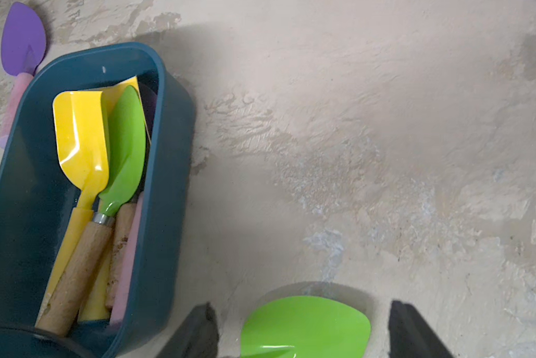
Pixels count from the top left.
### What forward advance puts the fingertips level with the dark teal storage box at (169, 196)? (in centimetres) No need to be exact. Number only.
17

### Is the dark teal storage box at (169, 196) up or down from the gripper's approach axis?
down

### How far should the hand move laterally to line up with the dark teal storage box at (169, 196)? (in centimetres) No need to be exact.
left 11

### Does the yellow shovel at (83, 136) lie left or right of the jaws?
left

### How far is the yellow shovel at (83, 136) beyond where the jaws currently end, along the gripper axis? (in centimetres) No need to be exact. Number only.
22

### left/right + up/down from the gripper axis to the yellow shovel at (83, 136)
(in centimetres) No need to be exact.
left 20; down 6

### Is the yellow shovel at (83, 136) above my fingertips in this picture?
yes

